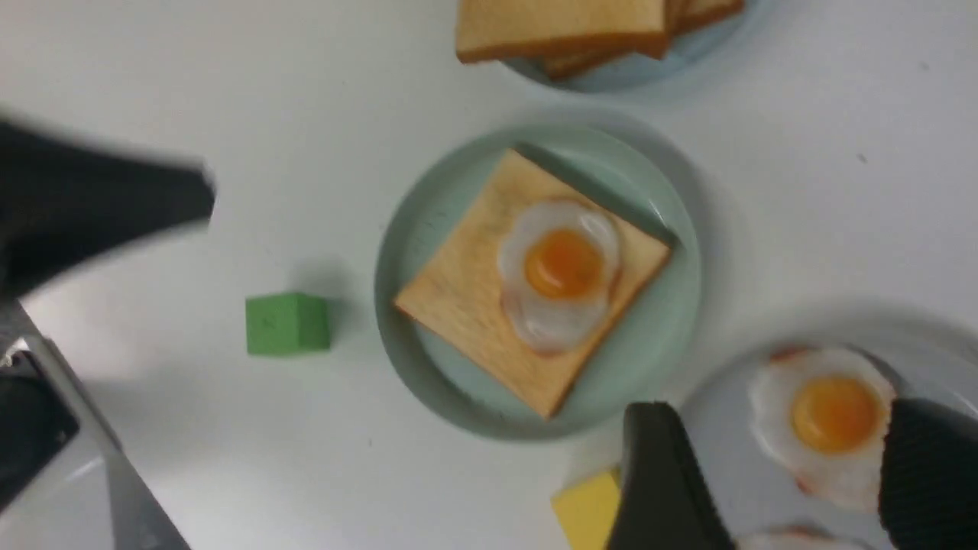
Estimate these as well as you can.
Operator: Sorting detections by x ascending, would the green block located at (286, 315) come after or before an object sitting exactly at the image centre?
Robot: before
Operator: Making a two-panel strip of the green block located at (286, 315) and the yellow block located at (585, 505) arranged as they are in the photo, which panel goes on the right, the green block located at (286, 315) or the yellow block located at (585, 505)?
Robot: the yellow block
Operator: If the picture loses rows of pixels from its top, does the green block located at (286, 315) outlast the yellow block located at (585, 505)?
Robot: no
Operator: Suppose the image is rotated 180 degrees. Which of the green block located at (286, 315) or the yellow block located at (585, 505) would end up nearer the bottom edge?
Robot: the green block
